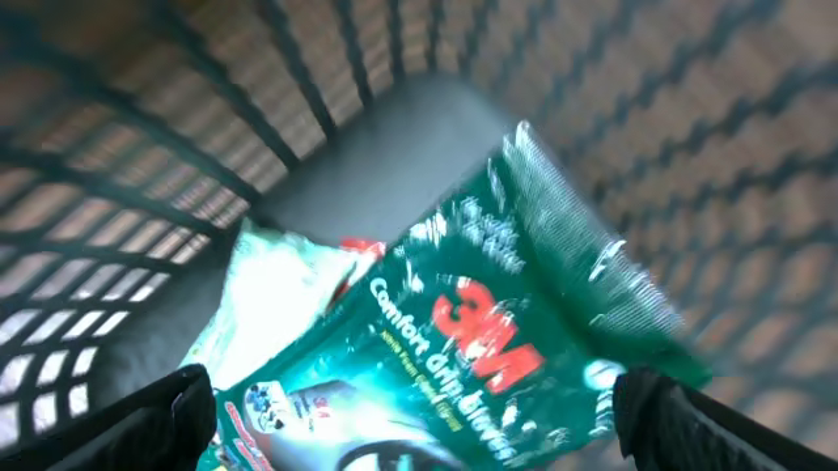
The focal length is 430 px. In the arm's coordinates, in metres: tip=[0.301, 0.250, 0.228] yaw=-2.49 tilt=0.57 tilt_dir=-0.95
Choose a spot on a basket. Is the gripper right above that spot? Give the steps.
Basket: pixel (131, 196)
Going straight down, the gripper lands at: (411, 316)
Offset right in the picture ≈ -0.139 m
Offset up in the picture ≈ 0.063 m
Picture right, in the arm's axes = (cos(yaw), sin(yaw)) = (cos(-2.49), sin(-2.49)) = (-0.795, -0.606)
Picture up, in the arm's axes = (-sin(yaw), cos(yaw)) = (0.606, -0.795)
Move = offset right × picture right + offset up × picture up = -0.139 × (-0.795, -0.606) + 0.063 × (0.606, -0.795) = (0.149, 0.034) m
Target = tip + move = (0.301, 0.250) + (0.149, 0.034) = (0.450, 0.284) m
Length of the move = √(0.149² + 0.034²) = 0.153 m
Lined up (within 0.02 m)? 0.153 ≥ 0.02, so no
